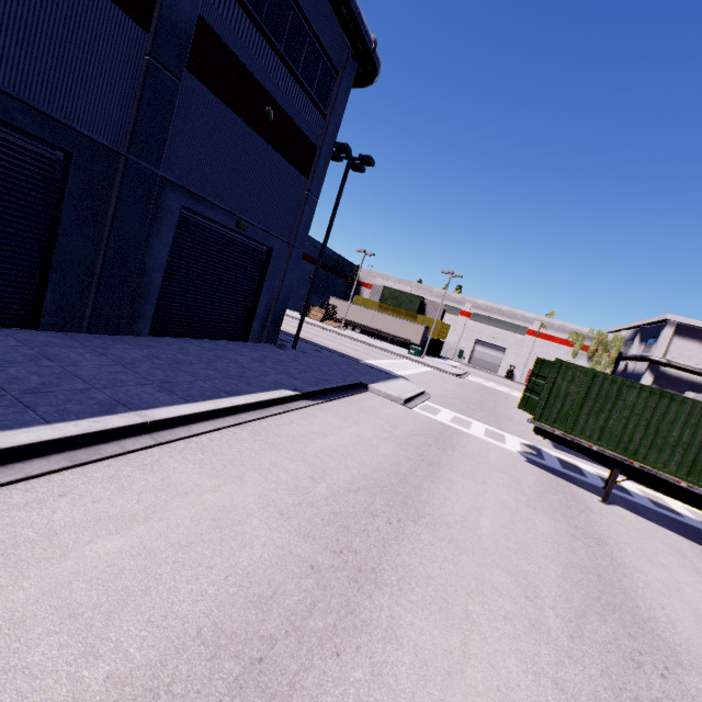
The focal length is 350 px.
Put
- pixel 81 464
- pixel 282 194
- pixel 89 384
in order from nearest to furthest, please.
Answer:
pixel 81 464
pixel 89 384
pixel 282 194

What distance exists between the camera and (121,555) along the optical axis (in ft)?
12.0

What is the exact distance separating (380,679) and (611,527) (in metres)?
8.32

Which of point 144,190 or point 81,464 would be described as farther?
point 144,190

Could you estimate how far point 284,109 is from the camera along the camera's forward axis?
13.6 metres

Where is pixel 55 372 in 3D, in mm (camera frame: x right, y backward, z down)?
(-5698, -6766, 412)

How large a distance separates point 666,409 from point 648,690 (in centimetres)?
787

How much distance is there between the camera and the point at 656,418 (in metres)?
9.67

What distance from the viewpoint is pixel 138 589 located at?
336 cm

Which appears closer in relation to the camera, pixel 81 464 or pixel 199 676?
pixel 199 676

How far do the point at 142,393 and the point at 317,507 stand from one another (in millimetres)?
4292

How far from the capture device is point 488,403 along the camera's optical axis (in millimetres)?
23156

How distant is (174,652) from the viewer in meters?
2.93

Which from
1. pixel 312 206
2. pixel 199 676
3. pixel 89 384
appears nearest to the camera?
pixel 199 676

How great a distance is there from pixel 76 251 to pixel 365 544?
9913mm

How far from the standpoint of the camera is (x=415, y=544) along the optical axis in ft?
17.8

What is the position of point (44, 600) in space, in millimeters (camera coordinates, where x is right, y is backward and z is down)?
(-2622, -3002, 2134)

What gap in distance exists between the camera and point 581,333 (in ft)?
176

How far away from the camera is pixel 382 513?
5.99 meters

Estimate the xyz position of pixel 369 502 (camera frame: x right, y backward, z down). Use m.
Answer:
(0.32, -6.21, 2.69)

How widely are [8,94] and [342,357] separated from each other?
1625cm

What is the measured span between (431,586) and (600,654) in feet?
7.18

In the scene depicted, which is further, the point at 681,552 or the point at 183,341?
the point at 183,341
